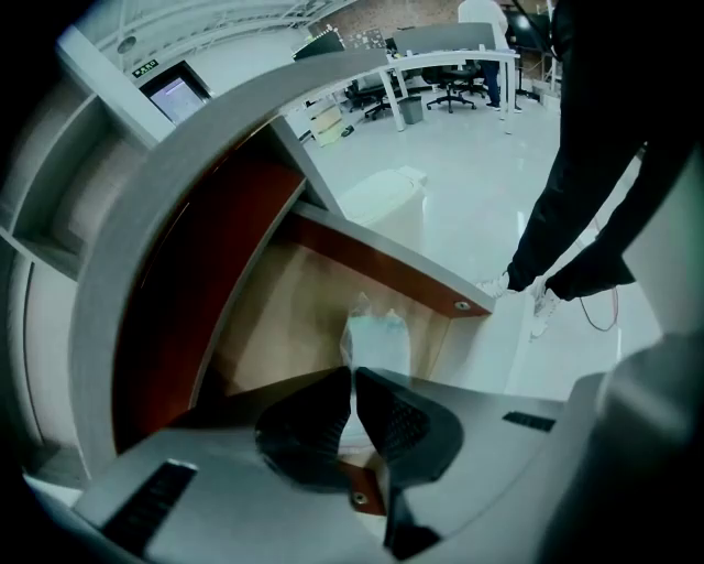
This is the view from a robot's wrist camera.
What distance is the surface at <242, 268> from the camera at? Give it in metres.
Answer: ~0.075 m
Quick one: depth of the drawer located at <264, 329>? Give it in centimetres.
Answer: ~13.7 cm
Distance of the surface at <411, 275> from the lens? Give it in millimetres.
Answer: ~117 mm
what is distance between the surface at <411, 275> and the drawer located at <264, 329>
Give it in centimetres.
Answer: ~13.3 cm
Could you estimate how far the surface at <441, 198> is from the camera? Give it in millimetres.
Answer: ~808 mm
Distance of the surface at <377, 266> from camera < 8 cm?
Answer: nope
